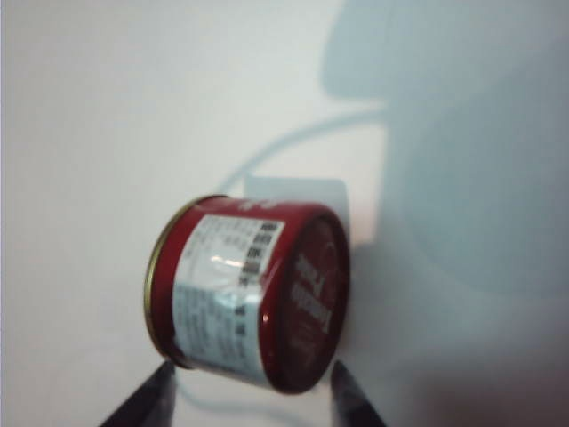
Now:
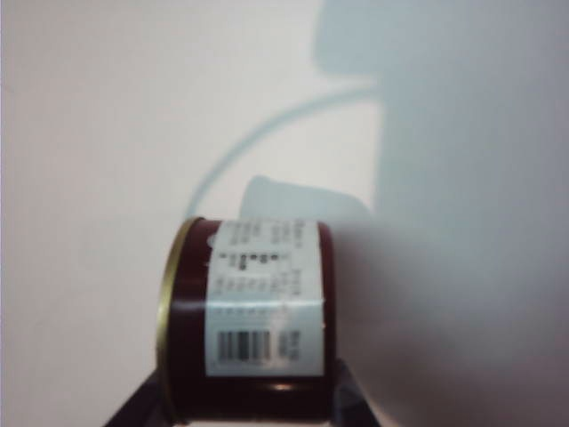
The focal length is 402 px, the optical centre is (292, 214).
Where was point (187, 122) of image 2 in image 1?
[70, 119]
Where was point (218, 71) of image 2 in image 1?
[84, 74]
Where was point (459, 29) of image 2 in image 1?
[216, 13]
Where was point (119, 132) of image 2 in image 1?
[27, 139]
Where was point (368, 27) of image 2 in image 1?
[167, 22]
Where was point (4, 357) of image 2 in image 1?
out of view
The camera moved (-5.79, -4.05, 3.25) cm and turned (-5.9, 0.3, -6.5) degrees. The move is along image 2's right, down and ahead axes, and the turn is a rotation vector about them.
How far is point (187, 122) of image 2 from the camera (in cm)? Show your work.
In image 1: (70, 119)
Lens distortion: small
Corrected for the turn = (70, 119) rotated by (5.9, -0.3, 6.5) degrees = (75, 48)
Parallax in x = 75 - 187 = -112 px
Pixels from centre = 75 - 292 = -217 px
Depth = (focal length * move right - pixels from centre * move ahead) / parallax = (402 * (-5.79) - (-217) * 3.25) / (-112) = (-2327.58 - (-705.25)) / (-112) = -1622.33 / (-112) = 14.5 cm
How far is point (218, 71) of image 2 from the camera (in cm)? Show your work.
In image 1: (84, 74)
Lens distortion: small
Corrected for the turn = (84, 74) rotated by (5.9, -0.3, 6.5) degrees = (92, 1)
Parallax in x = 92 - 218 = -126 px
Pixels from centre = 92 - 292 = -200 px
Depth = (focal length * move right - pixels from centre * move ahead) / parallax = (402 * (-5.79) - (-200) * 3.25) / (-126) = (-2327.58 - (-650)) / (-126) = -1677.58 / (-126) = 13.3 cm
